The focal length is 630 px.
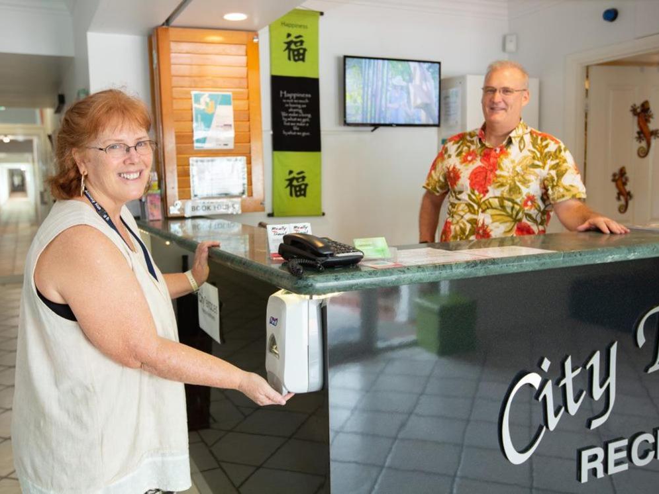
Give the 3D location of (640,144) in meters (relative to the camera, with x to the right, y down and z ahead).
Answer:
(2.65, -0.88, 5.35)

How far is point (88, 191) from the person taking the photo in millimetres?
1527

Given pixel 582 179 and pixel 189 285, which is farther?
pixel 582 179

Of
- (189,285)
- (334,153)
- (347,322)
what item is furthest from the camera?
(334,153)

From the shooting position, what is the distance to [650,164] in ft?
17.7

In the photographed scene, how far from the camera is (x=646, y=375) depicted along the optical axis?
1945mm

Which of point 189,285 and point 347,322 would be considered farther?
point 189,285

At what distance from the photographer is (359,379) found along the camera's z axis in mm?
1465

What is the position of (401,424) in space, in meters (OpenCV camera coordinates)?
(0.18, 0.44, 1.54)

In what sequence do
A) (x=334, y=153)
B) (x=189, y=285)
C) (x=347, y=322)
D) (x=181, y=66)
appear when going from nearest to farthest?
(x=347, y=322) < (x=189, y=285) < (x=181, y=66) < (x=334, y=153)

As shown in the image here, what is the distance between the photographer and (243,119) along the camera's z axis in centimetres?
388

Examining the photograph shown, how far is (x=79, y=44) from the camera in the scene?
13.6 ft

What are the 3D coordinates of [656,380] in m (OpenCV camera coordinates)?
(1.03, 0.42, 1.97)

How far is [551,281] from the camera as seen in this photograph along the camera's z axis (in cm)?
173

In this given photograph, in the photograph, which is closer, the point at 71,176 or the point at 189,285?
the point at 71,176

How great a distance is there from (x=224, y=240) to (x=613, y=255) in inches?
48.3

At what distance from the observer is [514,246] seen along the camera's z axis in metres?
1.80

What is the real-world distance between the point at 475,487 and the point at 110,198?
1.19 metres

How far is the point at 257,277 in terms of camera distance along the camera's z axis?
1.55 meters

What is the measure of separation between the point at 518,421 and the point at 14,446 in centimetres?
128

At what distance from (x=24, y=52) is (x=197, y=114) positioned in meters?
1.71

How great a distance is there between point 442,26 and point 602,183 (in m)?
1.88

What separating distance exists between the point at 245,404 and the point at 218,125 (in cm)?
222
